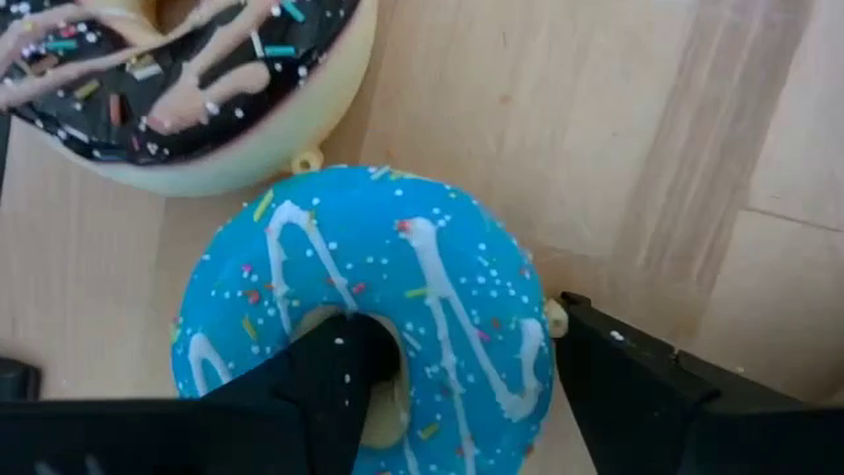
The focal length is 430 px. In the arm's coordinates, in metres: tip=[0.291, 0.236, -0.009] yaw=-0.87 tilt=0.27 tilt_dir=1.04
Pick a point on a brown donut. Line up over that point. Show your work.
Brown donut: at (173, 79)
Where the gripper would land: (464, 310)
Error right in the image ≈ -0.054 m
Error up in the image ≈ 0.051 m
Image right, in the arm's axes = (cos(yaw), sin(yaw)) = (cos(-0.87), sin(-0.87)) = (0.645, -0.764)
Image up, in the arm's axes = (-sin(yaw), cos(yaw)) = (0.764, 0.645)
Move = error right × image right + error up × image up = -0.054 × (0.645, -0.764) + 0.051 × (0.764, 0.645) = (0.004, 0.074) m
Target = tip + move = (0.291, 0.236) + (0.004, 0.074) = (0.295, 0.310) m
Distance to move = √(0.004² + 0.074²) = 0.074 m
Lined up to begin with (within 0.02 m)? 0.074 ≥ 0.02, so no
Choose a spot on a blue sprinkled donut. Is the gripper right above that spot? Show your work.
Blue sprinkled donut: at (369, 304)
Where the gripper would land: (464, 310)
Error right in the image ≈ -0.019 m
Error up in the image ≈ 0.009 m
Image right, in the arm's axes = (cos(yaw), sin(yaw)) = (cos(-0.87), sin(-0.87)) = (0.645, -0.764)
Image up, in the arm's axes = (-sin(yaw), cos(yaw)) = (0.764, 0.645)
Move = error right × image right + error up × image up = -0.019 × (0.645, -0.764) + 0.009 × (0.764, 0.645) = (-0.005, 0.020) m
Target = tip + move = (0.291, 0.236) + (-0.005, 0.020) = (0.286, 0.256) m
Distance to move = √((-0.005)² + 0.020²) = 0.021 m
Lined up (within 0.02 m)? 0.021 ≥ 0.02, so no
